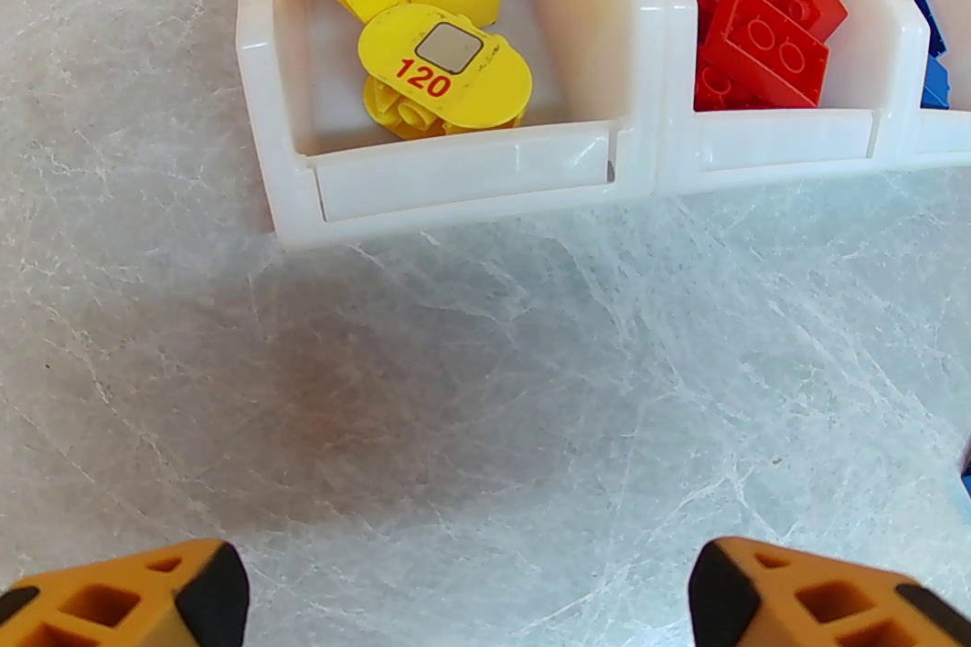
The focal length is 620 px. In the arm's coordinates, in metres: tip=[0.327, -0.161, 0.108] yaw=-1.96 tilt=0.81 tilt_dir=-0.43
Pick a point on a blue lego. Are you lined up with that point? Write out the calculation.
Blue lego: pixel (937, 77)
Going straight down, the gripper lands at: (409, 509)
Gap right in the image ≈ 0.261 m
Gap up in the image ≈ 0.172 m
Image right, in the arm's axes = (cos(yaw), sin(yaw)) = (cos(-1.96), sin(-1.96)) = (-0.379, -0.925)
Image up, in the arm's axes = (-sin(yaw), cos(yaw)) = (0.925, -0.379)
Move = gap right × image right + gap up × image up = 0.261 × (-0.379, -0.925) + 0.172 × (0.925, -0.379) = (0.060, -0.307) m
Goal = tip + move = (0.327, -0.161) + (0.060, -0.307) = (0.387, -0.468) m
Length of the move = √(0.060² + (-0.307)²) = 0.313 m
Lined up (within 0.02 m)? 0.313 ≥ 0.02, so no
